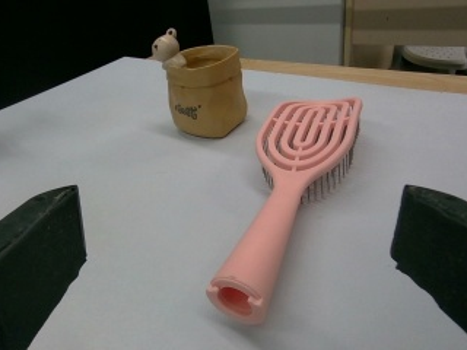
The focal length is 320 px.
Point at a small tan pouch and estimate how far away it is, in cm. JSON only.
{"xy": [206, 91], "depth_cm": 30.2}
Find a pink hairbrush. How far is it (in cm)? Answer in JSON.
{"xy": [296, 181], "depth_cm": 21.5}
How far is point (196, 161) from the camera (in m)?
0.31
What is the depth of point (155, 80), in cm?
53.5
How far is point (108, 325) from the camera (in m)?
0.18
